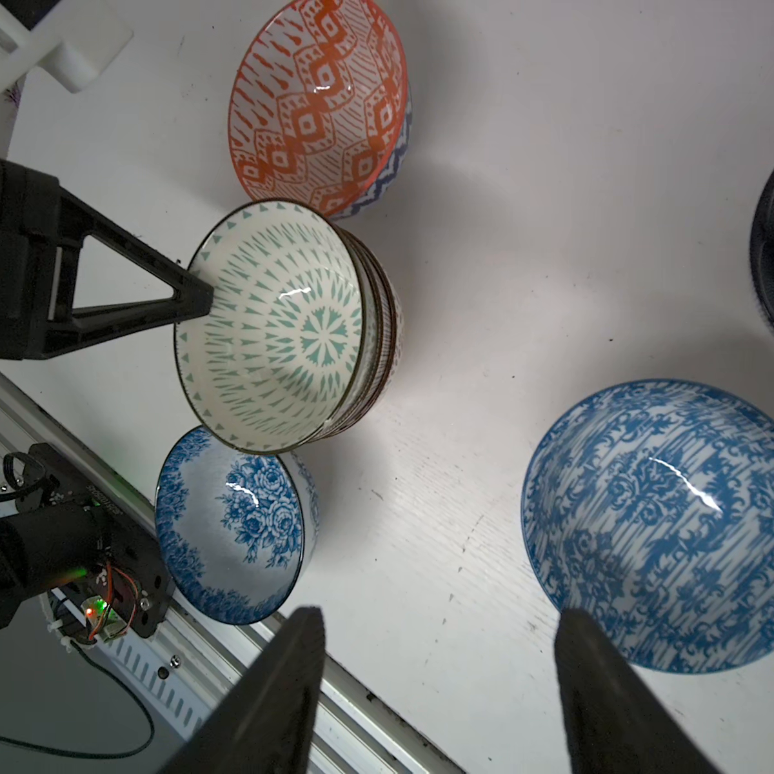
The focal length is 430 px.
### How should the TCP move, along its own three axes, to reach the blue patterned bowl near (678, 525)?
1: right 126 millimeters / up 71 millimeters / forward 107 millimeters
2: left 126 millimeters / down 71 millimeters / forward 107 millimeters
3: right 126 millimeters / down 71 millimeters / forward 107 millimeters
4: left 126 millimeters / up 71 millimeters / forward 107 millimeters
3

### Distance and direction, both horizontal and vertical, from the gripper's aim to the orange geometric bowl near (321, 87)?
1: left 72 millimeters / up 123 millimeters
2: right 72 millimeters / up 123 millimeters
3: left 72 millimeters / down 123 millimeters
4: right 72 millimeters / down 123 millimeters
1

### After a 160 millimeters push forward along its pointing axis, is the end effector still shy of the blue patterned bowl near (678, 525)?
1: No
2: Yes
1

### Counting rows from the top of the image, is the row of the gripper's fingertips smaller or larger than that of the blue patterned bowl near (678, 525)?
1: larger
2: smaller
1

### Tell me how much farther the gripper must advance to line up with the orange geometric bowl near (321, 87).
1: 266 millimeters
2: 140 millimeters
1

